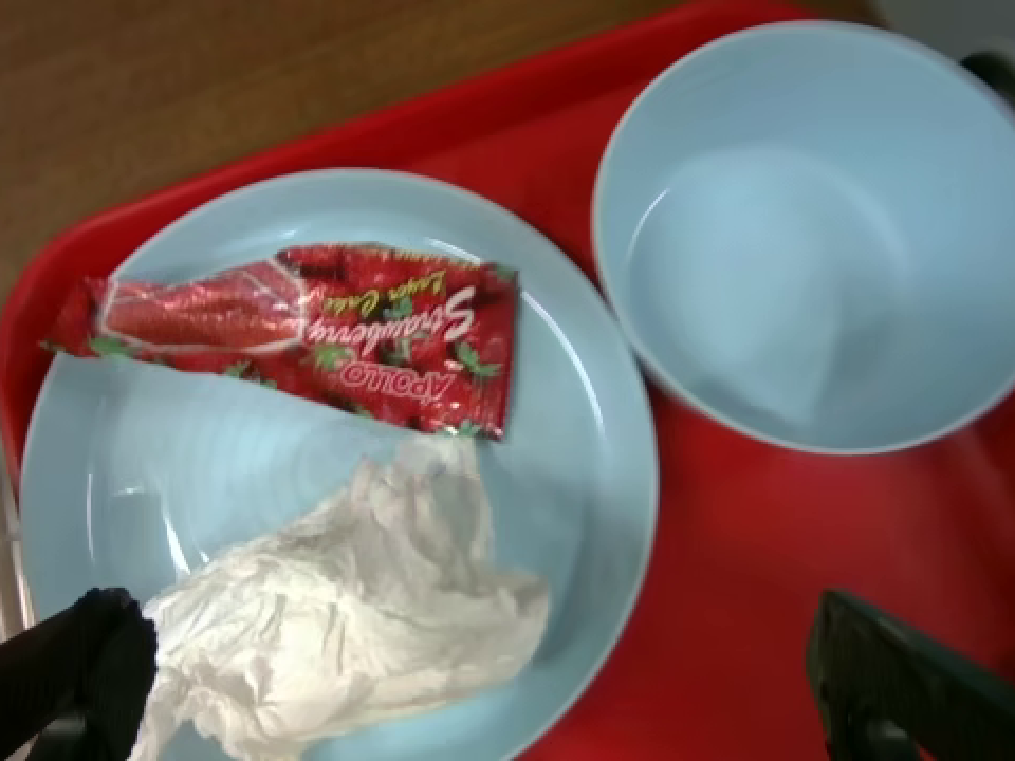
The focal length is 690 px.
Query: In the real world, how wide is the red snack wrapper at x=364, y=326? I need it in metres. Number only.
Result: 0.043
